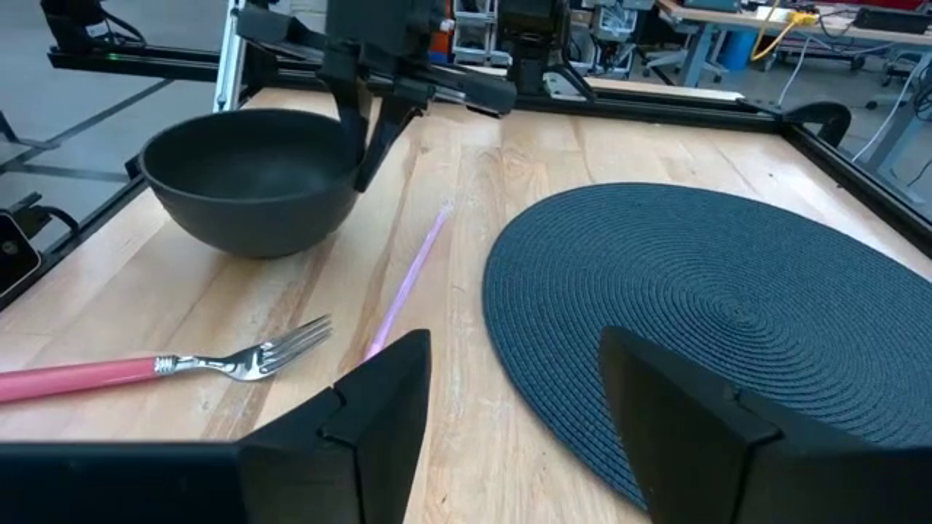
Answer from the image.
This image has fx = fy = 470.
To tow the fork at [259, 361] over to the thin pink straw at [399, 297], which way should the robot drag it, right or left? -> right
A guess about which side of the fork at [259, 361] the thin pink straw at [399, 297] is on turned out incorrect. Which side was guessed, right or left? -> left
